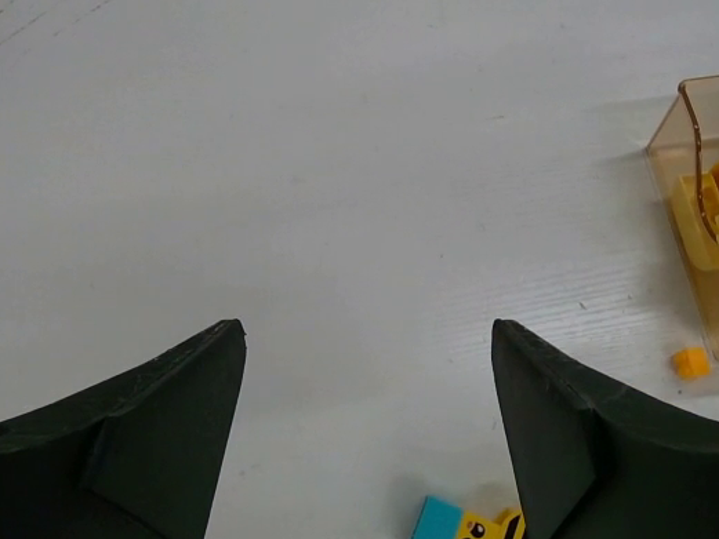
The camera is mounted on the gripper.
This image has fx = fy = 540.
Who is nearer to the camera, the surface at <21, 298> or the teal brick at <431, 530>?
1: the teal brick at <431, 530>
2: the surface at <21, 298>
1
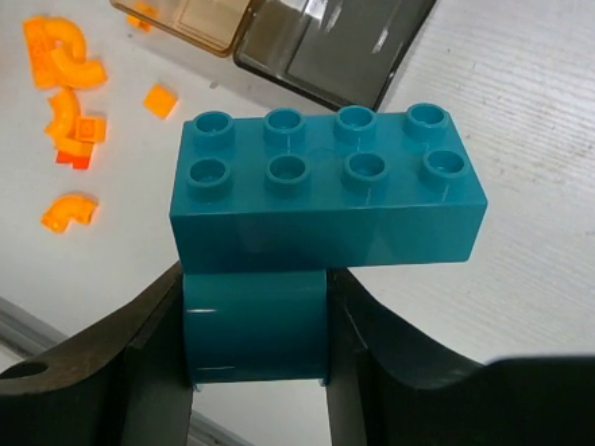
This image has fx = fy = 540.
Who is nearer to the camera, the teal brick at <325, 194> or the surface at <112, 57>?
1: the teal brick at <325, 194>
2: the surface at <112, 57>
1
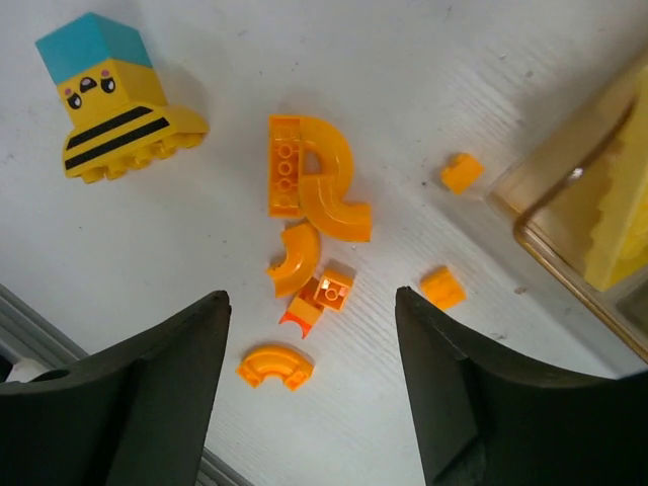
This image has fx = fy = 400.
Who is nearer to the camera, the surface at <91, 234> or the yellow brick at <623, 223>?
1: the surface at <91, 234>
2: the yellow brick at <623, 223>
2
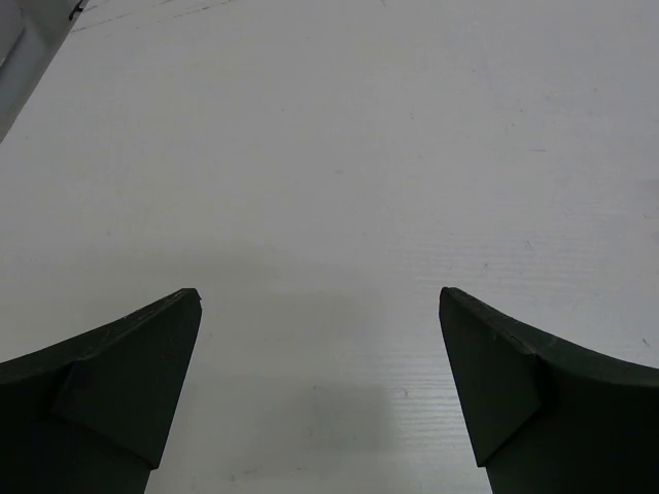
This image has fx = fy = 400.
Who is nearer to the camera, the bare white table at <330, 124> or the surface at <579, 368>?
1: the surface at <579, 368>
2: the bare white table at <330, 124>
1
